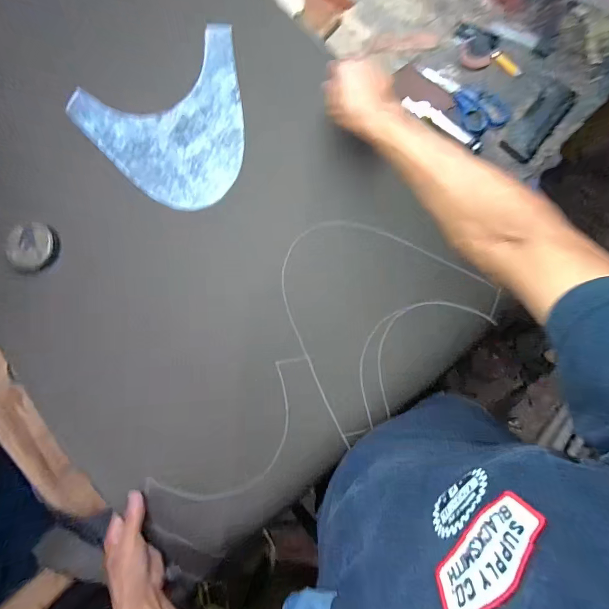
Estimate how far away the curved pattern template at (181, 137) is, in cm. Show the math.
Edges: (208, 24), (207, 207)
Real size ≈ 30.9 cm
Apparent size = sqrt((208 - 207)^2 + (207 - 24)^2) = 183 px
Focal length ≈ 330 px
Distance from the camera = focal length * real size / apparent size = 330 * 30.9 / 183 = 55.7 cm
